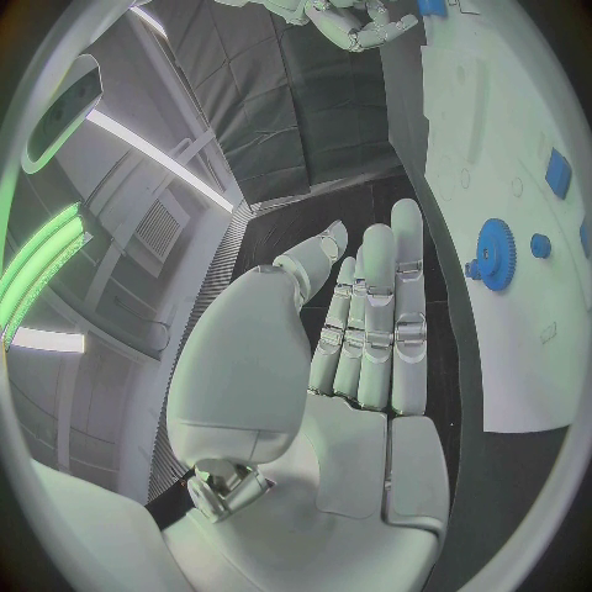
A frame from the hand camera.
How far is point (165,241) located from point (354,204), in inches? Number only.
79.2
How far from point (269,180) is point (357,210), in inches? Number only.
28.1
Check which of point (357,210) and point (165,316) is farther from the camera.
point (165,316)
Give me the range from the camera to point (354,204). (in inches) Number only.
38.3
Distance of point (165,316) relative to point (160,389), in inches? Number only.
24.3
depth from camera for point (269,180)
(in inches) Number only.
46.6
